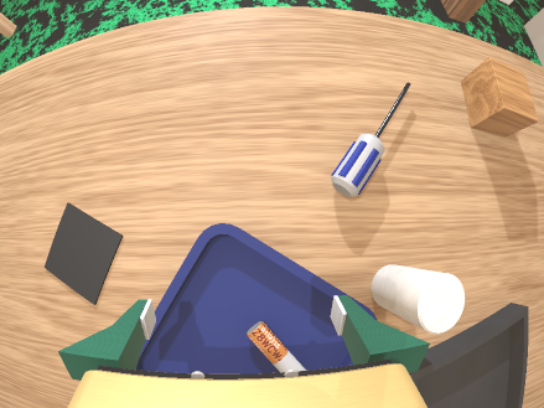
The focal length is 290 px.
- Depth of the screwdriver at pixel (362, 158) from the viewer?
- 6.8 in.
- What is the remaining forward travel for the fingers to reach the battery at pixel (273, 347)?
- 0.6 in.
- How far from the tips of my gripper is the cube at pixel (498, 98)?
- 9.6 in.
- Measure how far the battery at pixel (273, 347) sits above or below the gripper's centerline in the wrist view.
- 1.7 in down.
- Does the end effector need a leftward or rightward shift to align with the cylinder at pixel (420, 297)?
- Right.
